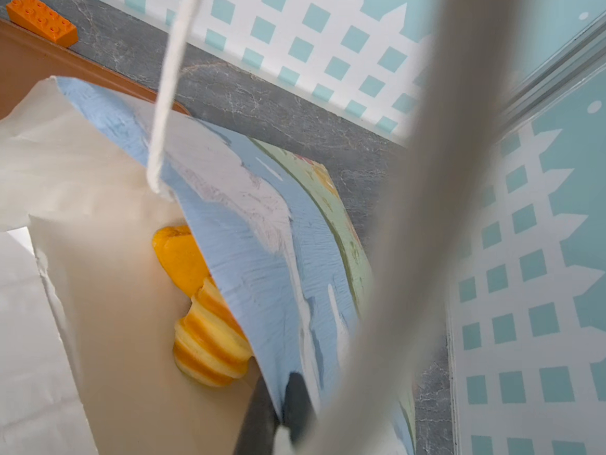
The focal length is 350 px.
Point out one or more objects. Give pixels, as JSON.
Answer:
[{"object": "ridged long roll", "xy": [209, 344]}, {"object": "white cord handle", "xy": [180, 36]}]

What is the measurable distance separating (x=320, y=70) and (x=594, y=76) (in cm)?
33.6

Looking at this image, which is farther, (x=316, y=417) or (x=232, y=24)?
(x=232, y=24)

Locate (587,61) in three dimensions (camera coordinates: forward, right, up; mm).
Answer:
(425, 335, 185)

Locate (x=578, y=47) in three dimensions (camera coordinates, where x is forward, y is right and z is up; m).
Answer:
(0.424, 0.325, 0.202)

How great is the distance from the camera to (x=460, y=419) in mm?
461

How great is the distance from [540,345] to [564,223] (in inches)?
5.06

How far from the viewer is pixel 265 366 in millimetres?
88

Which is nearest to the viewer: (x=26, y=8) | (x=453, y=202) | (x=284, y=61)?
(x=453, y=202)

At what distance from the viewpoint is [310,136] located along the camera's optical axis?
0.485 meters

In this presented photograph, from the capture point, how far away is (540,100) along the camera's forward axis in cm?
47.7

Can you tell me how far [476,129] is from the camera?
0.381 feet

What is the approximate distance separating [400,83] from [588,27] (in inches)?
8.44

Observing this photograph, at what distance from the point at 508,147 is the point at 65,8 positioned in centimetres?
61.9

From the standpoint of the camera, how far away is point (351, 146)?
51.2 cm

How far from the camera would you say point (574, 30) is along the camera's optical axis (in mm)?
425

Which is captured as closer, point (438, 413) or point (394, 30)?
point (438, 413)

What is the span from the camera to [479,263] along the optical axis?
50.8 centimetres
